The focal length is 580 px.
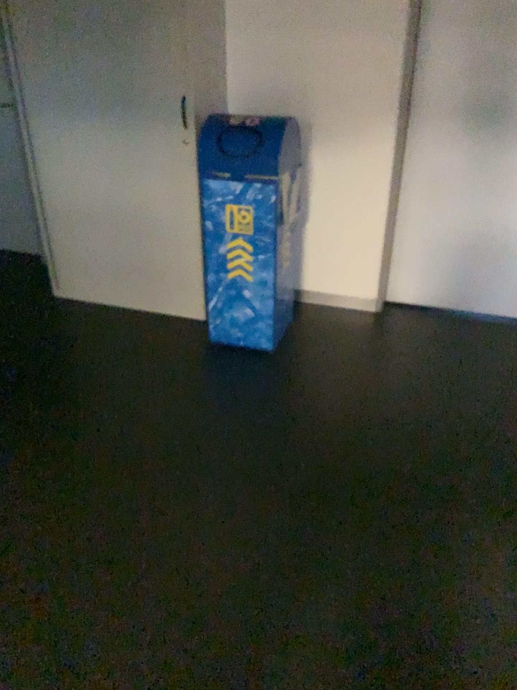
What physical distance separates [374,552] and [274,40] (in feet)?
7.85

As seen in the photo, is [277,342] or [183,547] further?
[277,342]

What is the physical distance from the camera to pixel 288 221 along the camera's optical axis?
3.00m

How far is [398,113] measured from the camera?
2.86 m

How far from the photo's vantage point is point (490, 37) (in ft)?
8.84

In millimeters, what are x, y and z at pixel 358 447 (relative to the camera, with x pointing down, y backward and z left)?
(432, -2281, -396)

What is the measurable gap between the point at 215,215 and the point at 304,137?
2.37 feet

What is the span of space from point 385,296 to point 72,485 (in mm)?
2118

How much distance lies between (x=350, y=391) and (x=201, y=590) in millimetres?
1208

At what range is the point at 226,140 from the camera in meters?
2.53

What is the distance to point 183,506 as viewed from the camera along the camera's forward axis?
1991mm

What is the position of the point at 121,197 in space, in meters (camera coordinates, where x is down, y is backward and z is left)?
(-0.74, -3.07, 0.72)

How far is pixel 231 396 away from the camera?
2602mm

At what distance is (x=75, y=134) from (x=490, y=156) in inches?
83.1

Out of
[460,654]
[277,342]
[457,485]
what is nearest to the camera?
[460,654]

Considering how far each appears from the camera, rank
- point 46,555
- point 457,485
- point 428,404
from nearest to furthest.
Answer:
1. point 46,555
2. point 457,485
3. point 428,404

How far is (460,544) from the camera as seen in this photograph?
6.08 ft

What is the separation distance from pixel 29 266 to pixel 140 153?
59.6 inches

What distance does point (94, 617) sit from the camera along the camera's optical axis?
1.62 metres

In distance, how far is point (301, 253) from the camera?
3.37 metres

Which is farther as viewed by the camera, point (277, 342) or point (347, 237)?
point (347, 237)

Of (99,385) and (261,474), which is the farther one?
(99,385)

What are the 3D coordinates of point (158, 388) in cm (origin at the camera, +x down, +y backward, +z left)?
(23, -264, 45)
